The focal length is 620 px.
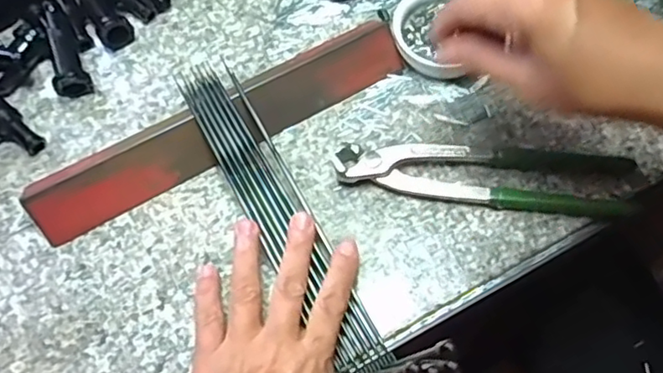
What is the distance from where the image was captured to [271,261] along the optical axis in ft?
1.287

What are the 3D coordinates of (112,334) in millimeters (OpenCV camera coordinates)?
(-127, 89, 391)

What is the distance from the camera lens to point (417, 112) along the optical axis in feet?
1.450

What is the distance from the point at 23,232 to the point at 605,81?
36.3cm

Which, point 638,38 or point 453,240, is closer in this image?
point 638,38

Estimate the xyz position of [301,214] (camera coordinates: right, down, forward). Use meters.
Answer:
(-0.017, 0.018, 0.387)

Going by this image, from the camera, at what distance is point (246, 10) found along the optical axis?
0.494m

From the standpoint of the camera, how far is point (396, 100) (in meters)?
0.448

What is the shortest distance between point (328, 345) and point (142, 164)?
17.4cm

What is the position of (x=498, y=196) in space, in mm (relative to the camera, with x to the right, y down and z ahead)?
(111, 7, 399)

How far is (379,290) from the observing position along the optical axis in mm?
389

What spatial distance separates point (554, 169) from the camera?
1.356 ft

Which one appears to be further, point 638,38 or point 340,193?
point 340,193

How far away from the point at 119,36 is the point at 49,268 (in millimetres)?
172

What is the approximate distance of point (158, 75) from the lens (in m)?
0.473

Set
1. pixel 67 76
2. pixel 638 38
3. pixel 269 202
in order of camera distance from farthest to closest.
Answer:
pixel 67 76 > pixel 269 202 > pixel 638 38

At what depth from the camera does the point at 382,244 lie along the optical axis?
40.2cm

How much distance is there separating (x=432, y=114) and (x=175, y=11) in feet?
0.702

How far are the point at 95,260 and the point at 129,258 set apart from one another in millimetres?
21

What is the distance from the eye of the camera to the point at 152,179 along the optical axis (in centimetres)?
42.9

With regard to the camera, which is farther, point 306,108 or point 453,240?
point 306,108

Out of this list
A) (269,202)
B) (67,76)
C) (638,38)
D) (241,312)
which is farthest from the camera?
(67,76)

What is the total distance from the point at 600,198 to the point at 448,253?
11.2 centimetres
